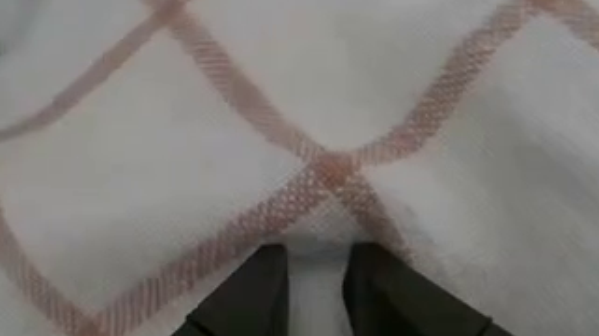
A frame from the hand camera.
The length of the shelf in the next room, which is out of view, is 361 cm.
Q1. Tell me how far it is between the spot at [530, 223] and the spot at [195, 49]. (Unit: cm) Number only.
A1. 8.0

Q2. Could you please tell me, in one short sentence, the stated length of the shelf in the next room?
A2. The shelf in the next room is 361 cm long.

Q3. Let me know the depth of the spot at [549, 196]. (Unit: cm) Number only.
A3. 11.2

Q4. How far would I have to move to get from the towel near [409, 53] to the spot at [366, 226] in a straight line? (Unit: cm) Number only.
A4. 3.7

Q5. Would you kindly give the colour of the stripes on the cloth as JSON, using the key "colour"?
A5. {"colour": "reddish-brown"}

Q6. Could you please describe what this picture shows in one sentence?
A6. The picture shows a slightly blurry close-up of a pale woven cloth with a checked pattern of crossing stripes, with two dark gripper fingers at the bottom edge.

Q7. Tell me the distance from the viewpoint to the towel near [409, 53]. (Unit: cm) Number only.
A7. 12.6

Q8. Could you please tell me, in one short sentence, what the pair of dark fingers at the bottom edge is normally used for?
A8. They are normally used for gripping and picking up objects.

